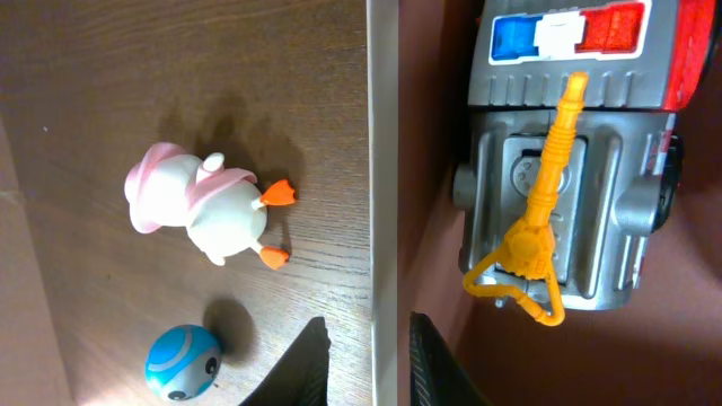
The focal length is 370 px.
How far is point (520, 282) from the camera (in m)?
0.099
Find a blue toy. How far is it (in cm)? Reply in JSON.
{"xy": [184, 355], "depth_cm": 28.7}
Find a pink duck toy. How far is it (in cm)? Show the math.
Pixel: (186, 193)
Endpoints: (130, 172), (264, 228)
Size in pixels = √((264 - 130)² + (228 - 172)²) = 145 px
Real size ≈ 10.1 cm
Depth = focal length × real size / size in pixels = 370 × 10.1 / 145 = 25.8 cm
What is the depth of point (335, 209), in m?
0.220
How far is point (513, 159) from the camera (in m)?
0.096
